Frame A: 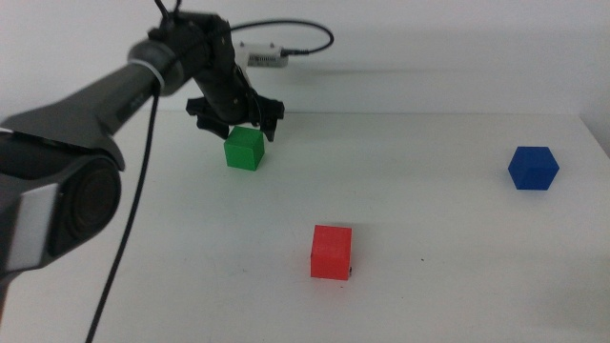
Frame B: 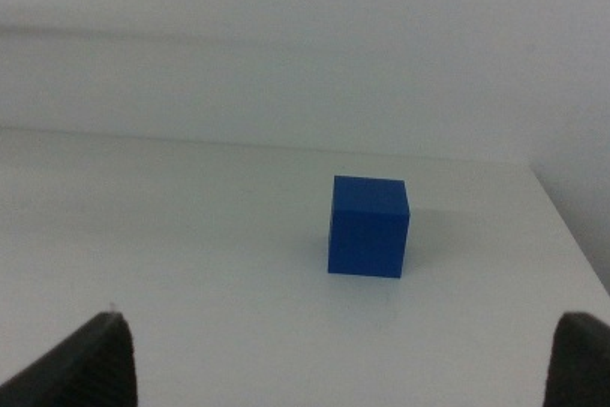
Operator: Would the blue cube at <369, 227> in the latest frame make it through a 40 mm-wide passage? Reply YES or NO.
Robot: NO
